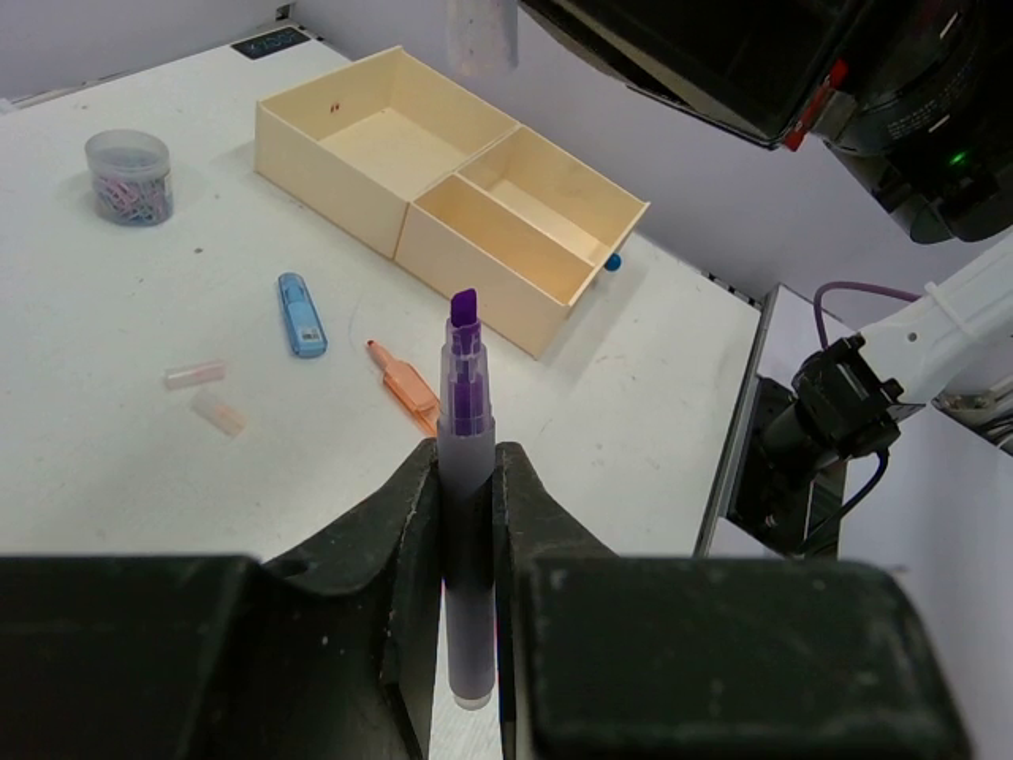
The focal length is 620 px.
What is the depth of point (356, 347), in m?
0.513
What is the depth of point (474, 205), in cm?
59.6
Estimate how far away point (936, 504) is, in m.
0.646
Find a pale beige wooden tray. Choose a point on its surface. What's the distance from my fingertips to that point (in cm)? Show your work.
Where the fingertips would meet: pixel (472, 455), depth ~ 14.9 cm
Pale beige wooden tray: pixel (405, 159), depth ~ 68.9 cm
Ahead = object depth - fingertip depth = 68.9 - 14.9 = 54.0 cm
Right of the fingertips ~ -9.3 cm
Down from the fingertips ~ -26.8 cm
Straight-line distance = sqrt(ahead**2 + right**2 + down**2) = sqrt(54.0**2 + (-9.3)**2 + (-26.8)**2) = 61.0 cm
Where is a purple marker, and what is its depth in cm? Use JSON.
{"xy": [466, 428], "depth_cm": 11.3}
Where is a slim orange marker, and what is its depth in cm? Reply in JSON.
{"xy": [402, 379], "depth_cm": 49.5}
